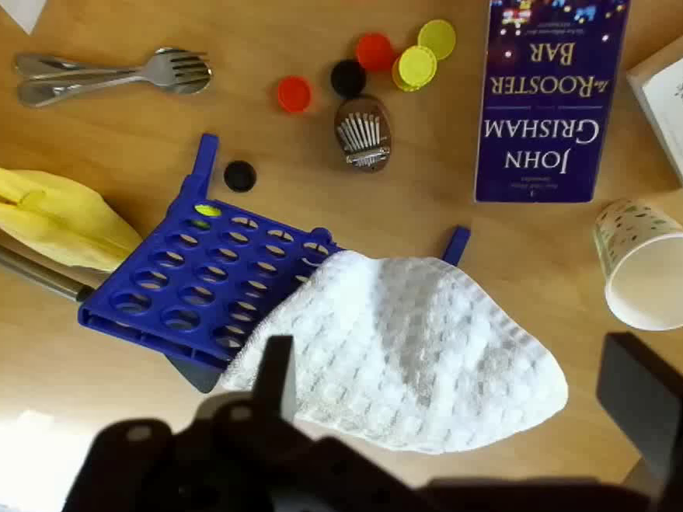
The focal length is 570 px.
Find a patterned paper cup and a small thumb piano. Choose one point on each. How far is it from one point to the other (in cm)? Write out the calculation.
Patterned paper cup: at (663, 273), depth ≈ 49.6 cm
Small thumb piano: at (361, 134), depth ≈ 51.9 cm
Offset across the image ≈ 29.0 cm
Depth offset = 51.9 − 49.6 = 2.3 cm
Straight-line distance = √(offset across the image² + depth offset²) = √(29.0² + 2.3²) = 29.1 cm
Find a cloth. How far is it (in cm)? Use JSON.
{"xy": [417, 358], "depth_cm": 41.8}
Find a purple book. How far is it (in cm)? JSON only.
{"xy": [541, 102], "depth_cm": 48.7}
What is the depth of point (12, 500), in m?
0.87
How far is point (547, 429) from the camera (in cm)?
70.5
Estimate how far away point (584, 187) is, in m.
0.52
